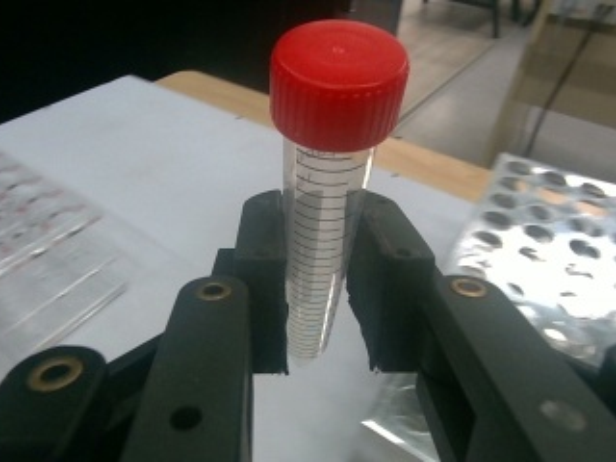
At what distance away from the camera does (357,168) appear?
68 millimetres

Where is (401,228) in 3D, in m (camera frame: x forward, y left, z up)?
(0.085, -0.019, 0.001)

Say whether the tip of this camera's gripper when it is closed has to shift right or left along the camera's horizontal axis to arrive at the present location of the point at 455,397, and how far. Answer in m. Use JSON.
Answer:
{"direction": "right", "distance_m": 0.022}

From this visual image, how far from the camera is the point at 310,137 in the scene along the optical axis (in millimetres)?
62

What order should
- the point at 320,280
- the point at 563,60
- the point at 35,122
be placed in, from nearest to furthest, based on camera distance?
the point at 320,280
the point at 35,122
the point at 563,60

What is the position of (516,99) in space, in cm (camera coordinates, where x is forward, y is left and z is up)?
(140.5, -68.4, 43.4)

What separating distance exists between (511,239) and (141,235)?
268 mm

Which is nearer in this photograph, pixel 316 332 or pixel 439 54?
pixel 316 332

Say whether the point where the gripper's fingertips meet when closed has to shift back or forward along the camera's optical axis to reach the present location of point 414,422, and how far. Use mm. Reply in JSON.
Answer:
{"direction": "forward", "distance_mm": 51}

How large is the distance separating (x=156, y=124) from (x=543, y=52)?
4.147 ft

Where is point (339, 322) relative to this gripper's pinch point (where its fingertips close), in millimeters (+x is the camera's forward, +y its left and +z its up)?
(172, -18, -55)

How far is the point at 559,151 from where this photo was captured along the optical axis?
71.81 inches

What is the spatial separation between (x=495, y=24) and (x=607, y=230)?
10.908 feet

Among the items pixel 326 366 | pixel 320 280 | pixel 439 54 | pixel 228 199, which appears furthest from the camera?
pixel 439 54

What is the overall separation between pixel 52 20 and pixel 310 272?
0.92 meters

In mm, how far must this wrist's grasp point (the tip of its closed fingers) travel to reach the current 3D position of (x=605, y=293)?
185

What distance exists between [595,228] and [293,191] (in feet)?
0.84

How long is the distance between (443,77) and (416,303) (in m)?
2.61

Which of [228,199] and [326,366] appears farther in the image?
[228,199]

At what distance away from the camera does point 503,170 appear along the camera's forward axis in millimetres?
303

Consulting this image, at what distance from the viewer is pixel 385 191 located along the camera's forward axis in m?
0.40

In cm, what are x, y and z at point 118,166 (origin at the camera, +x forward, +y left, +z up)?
(40.4, 18.8, 6.4)

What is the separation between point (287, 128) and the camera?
0.06m

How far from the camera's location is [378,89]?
0.06m

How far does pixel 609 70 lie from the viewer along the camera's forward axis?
1203mm

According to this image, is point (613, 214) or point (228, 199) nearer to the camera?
point (613, 214)

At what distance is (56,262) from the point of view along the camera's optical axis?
10.59 inches
